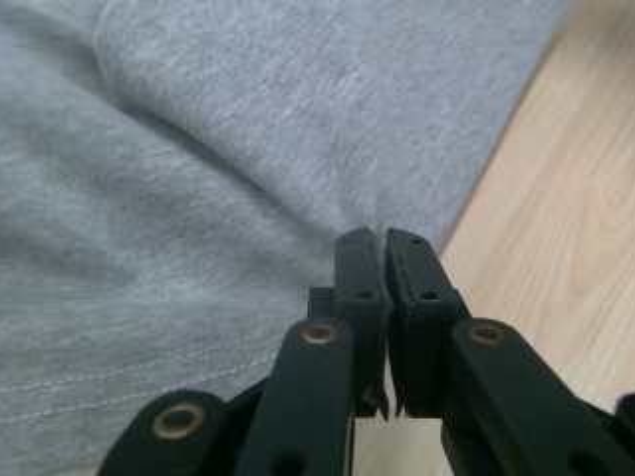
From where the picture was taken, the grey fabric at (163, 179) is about 12.8 cm away.
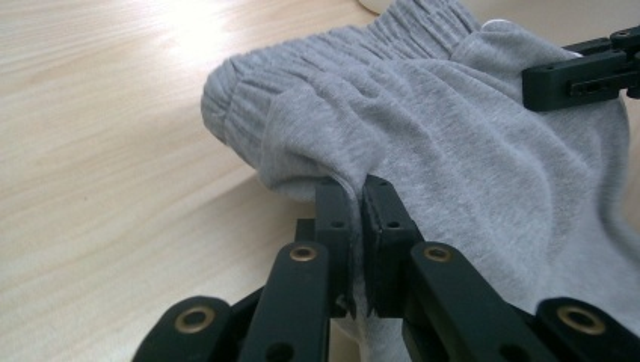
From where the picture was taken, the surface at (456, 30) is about 16.8 cm away.
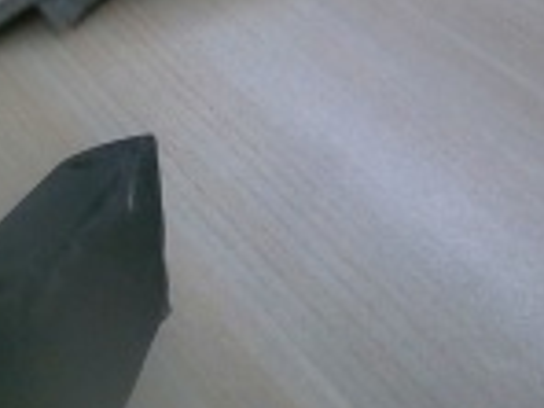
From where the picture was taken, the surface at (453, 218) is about 12.8 cm away.
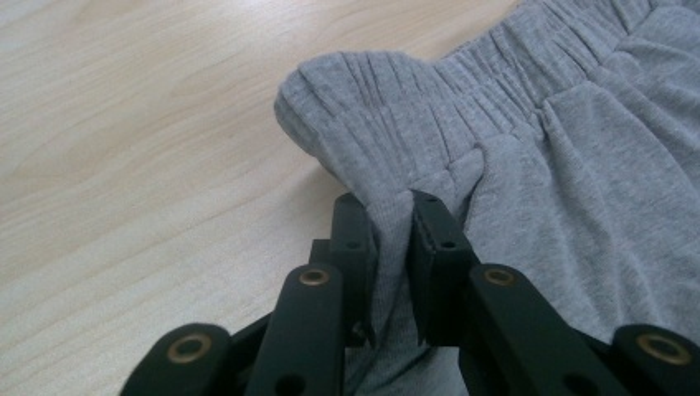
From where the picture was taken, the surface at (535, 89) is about 17.3 cm away.
